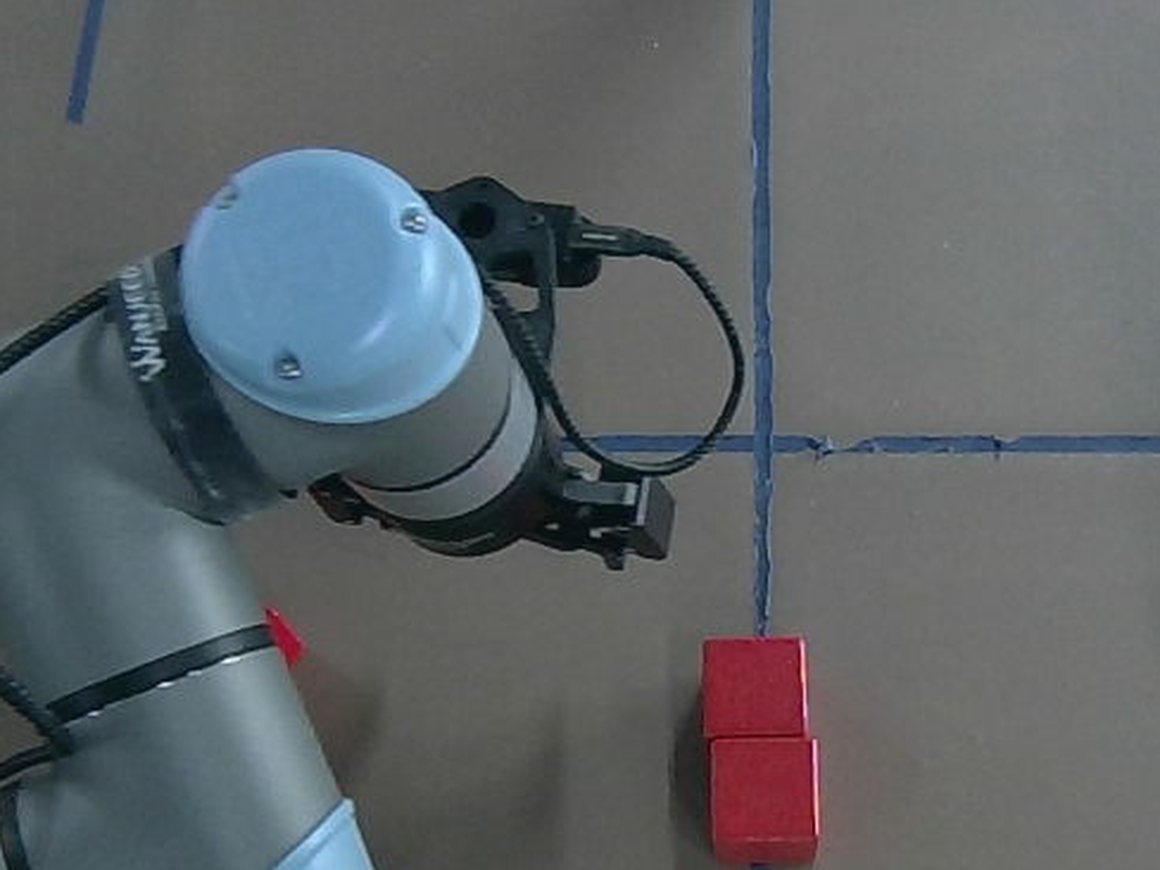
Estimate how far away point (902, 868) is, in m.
0.817
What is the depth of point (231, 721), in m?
0.496
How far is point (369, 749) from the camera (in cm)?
83.4
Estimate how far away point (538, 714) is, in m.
0.847
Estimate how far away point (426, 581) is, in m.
0.870
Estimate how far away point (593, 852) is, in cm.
81.9
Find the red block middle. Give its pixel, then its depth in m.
(752, 683), 0.795 m
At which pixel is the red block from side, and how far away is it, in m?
(764, 790), 0.779 m
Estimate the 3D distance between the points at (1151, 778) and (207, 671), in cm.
49.0
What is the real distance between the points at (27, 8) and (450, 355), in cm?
67.4
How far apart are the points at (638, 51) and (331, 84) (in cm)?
18.2
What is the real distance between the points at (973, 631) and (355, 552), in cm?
32.7
